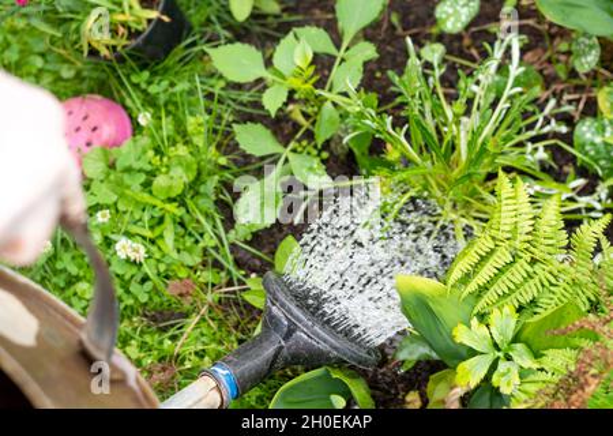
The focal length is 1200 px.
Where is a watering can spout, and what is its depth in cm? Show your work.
Location: (271, 352)
Edge pixels: (162, 403), (326, 327)
Size in the image = √((326 − 162)² + (403 − 327)²) = 181 px
True size ≈ 17.0 cm
Distance = focal length × true size / size in the image = 1200 × 17.0 / 181 = 112.7 cm
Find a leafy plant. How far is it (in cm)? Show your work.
Location: (458, 130)
Edge pixels: (354, 149), (567, 108)
Size in the image = √((567 − 354)² + (149 − 108)²) = 217 px
True size ≈ 22.4 cm
Distance = focal length × true size / size in the image = 1200 × 22.4 / 217 = 123.9 cm
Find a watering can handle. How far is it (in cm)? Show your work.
Location: (101, 303)
Edge pixels: (83, 222), (106, 361)
Size in the image = √((106 − 83)² + (361 − 222)²) = 141 px
True size ≈ 9.9 cm
Distance = focal length × true size / size in the image = 1200 × 9.9 / 141 = 84.3 cm
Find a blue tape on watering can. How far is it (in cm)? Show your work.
Location: (226, 379)
Edge pixels: (215, 364), (237, 397)
Size in the image = √((237 − 215)² + (397 − 364)²) = 40 px
True size ≈ 3.6 cm
Distance = focal length × true size / size in the image = 1200 × 3.6 / 40 = 108.0 cm
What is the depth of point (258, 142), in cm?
128.0
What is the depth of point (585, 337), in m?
1.03
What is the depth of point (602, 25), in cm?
121.0
